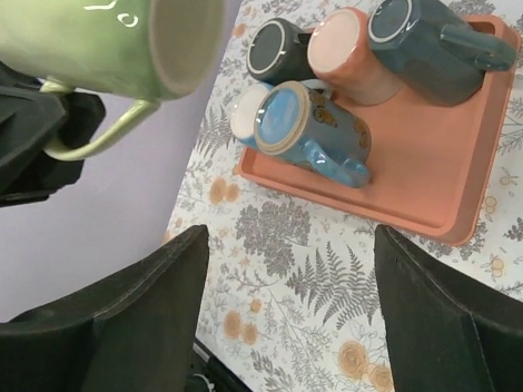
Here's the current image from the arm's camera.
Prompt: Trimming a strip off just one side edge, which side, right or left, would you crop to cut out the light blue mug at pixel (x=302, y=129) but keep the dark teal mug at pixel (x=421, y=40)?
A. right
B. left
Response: B

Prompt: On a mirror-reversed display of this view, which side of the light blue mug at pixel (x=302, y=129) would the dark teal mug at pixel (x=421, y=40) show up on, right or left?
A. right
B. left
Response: B

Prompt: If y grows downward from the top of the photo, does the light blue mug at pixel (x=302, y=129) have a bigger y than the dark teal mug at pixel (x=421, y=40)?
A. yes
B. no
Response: A

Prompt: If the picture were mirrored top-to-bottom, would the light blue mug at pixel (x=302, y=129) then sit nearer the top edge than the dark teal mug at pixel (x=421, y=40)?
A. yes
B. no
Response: A

